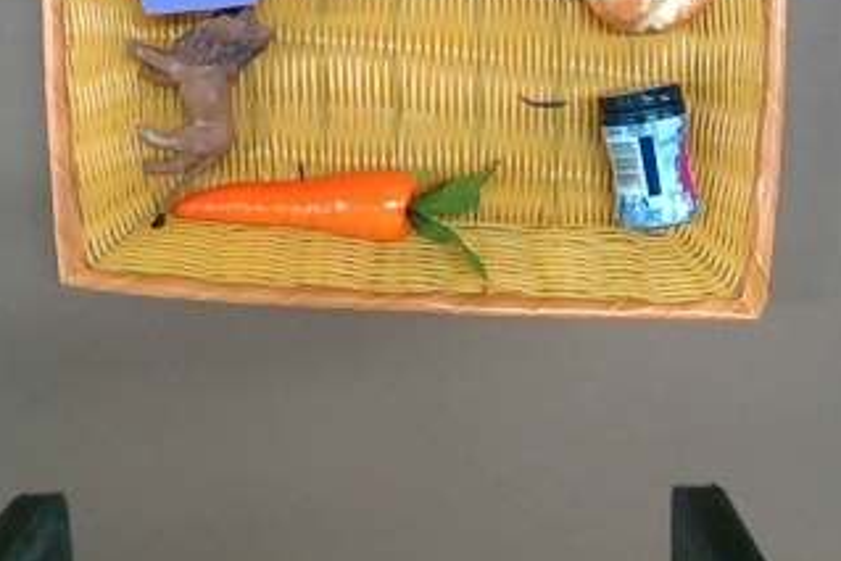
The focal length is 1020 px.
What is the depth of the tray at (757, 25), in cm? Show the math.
Real span ≈ 39.4 cm
Edges: (44, 28), (785, 55)
Apparent span = √((785 − 44)² + (55 − 28)²) = 741 px
Depth = focal length × real span ÷ apparent span = 1020 × 39.4 ÷ 741 = 54.2 cm
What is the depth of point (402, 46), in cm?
60.7
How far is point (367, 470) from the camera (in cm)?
63.3
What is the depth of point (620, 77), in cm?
60.9
